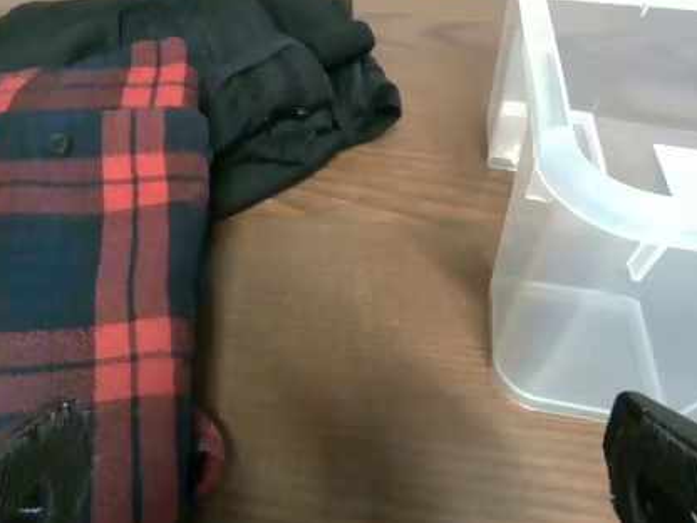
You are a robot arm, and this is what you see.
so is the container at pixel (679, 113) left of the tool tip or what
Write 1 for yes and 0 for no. 0
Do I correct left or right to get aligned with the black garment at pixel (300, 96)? Compared with the jaws, the black garment at pixel (300, 96) is off to the left.
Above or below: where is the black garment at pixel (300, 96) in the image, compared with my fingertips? In the image, the black garment at pixel (300, 96) is above the fingertips.
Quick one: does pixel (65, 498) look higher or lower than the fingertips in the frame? Pixel (65, 498) is lower in the frame.
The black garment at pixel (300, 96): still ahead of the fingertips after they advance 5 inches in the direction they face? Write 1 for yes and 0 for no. 1
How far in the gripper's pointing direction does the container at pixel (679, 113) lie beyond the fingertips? The approach-axis offset between the TCP and the container at pixel (679, 113) is 12.8 inches.
